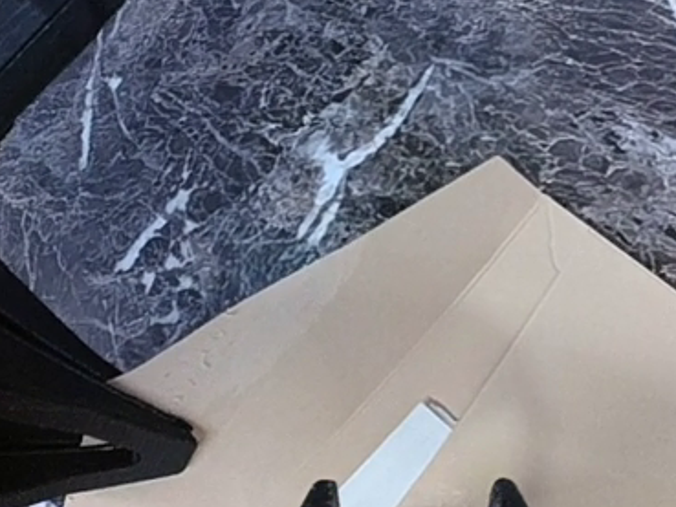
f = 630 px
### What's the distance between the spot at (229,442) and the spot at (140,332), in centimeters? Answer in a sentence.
Measured point to point, the spot at (229,442) and the spot at (140,332) are 5.3cm apart.

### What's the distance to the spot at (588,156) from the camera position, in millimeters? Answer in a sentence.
The depth of the spot at (588,156) is 166mm.

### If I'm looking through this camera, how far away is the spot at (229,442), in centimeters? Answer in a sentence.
The camera sees the spot at (229,442) at a depth of 17.1cm.

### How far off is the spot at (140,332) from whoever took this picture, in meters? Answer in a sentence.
The spot at (140,332) appears at a camera distance of 0.201m.

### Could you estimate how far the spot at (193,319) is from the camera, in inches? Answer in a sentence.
Along the camera's viewing axis, the spot at (193,319) is 7.7in out.

